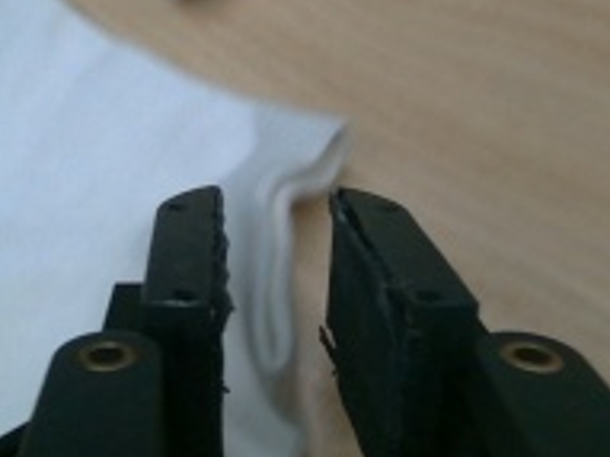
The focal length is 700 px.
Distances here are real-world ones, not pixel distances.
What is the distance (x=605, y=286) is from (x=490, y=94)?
0.149 feet

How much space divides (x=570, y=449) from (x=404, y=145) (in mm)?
92

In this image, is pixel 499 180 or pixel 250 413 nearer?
pixel 250 413

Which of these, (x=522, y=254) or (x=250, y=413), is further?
(x=522, y=254)

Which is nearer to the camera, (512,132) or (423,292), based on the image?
(423,292)

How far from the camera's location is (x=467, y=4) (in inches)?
6.40

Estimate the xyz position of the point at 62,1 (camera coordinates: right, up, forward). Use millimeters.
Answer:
(-60, 57, 165)

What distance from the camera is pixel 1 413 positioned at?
11.5 cm

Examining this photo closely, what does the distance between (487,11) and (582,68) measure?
0.97 inches

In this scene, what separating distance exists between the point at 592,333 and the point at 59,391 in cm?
9.7

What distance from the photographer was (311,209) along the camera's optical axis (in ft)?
0.418

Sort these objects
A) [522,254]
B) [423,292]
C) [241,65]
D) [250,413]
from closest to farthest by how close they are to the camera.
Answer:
1. [423,292]
2. [250,413]
3. [522,254]
4. [241,65]

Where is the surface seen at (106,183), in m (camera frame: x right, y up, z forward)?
(-0.041, 0.009, 0.141)

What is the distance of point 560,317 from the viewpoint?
0.129 meters

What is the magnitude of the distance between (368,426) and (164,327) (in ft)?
0.097

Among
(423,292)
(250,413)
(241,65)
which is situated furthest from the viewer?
(241,65)

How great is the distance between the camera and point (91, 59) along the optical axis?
15.6 centimetres

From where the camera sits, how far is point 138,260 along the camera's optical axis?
0.119m

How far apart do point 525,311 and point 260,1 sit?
0.091 meters

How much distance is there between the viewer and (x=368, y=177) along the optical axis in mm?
142

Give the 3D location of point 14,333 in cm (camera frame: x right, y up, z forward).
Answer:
(-5.5, -2.0, 12.6)

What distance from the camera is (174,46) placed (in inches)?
6.22

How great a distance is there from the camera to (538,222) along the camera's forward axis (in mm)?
138
